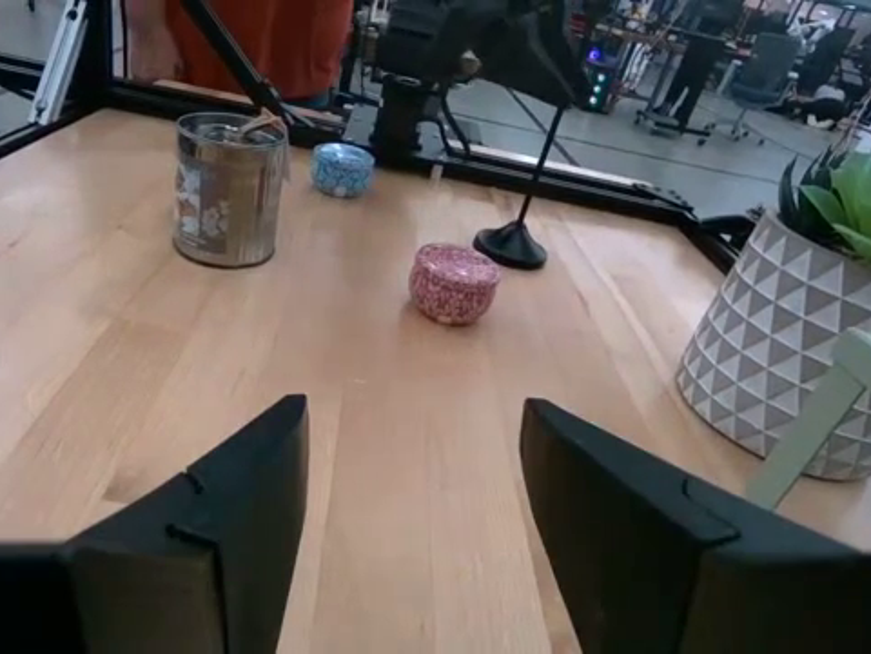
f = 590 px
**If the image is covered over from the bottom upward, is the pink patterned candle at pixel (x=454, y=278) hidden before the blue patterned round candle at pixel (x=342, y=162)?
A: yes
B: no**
A

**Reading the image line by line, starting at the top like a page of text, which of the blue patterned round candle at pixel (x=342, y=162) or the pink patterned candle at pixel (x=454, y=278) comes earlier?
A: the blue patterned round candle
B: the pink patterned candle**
A

